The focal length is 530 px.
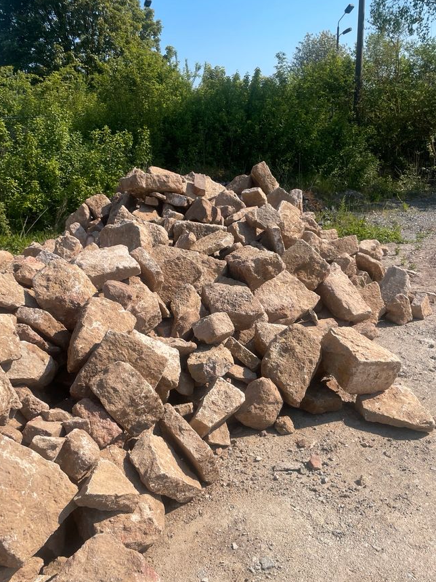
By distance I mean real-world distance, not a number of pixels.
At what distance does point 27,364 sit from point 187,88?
9642 millimetres

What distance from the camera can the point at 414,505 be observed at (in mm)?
2833

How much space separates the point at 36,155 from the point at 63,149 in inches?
16.9

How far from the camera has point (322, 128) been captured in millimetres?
11272

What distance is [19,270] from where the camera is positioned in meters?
3.87

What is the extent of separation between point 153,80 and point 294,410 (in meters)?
9.02

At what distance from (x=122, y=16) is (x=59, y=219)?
2017 cm

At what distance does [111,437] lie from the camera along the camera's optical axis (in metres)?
2.87

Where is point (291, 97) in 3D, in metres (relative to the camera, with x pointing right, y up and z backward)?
(1.58, 4.15, -11.44)

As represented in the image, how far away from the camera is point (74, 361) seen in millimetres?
3158

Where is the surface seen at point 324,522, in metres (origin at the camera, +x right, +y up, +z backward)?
(0.55, -1.20, -2.74)

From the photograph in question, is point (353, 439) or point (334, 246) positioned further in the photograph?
point (334, 246)

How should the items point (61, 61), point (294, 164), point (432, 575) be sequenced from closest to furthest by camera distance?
point (432, 575) < point (294, 164) < point (61, 61)

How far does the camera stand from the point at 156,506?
8.86ft

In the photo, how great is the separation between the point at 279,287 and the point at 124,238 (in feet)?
4.39

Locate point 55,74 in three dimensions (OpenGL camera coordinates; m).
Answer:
(-3.59, 4.77, -11.82)

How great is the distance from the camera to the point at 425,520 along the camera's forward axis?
2729mm

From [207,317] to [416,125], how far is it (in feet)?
37.0

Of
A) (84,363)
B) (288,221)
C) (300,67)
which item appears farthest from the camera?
(300,67)

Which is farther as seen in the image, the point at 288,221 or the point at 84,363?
the point at 288,221

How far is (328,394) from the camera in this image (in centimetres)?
369

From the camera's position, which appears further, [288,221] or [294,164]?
[294,164]

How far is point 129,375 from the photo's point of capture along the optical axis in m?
2.92
